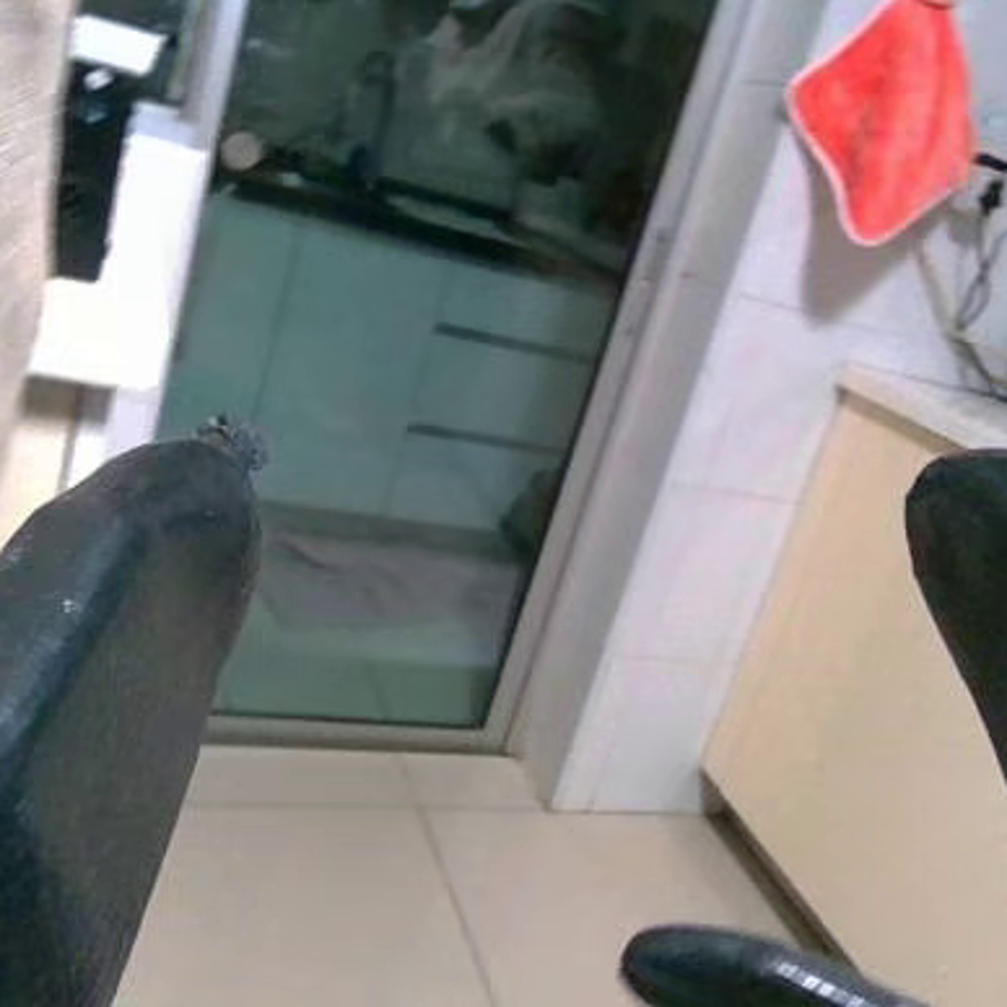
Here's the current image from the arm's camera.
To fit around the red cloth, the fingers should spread 0.193 meters.
